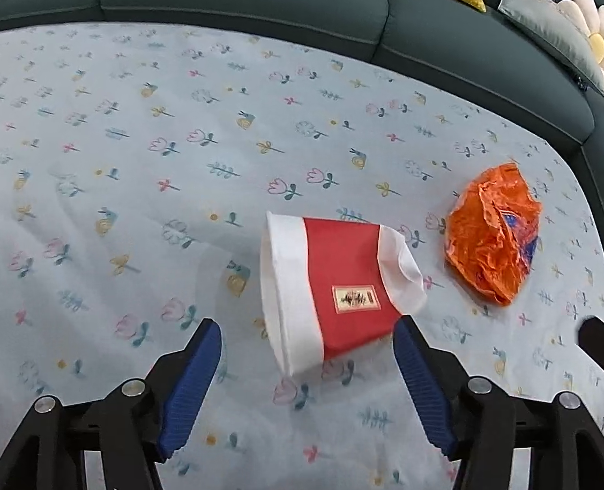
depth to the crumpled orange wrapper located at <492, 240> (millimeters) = 215
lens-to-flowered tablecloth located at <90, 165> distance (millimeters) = 208
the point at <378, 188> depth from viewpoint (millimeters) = 251
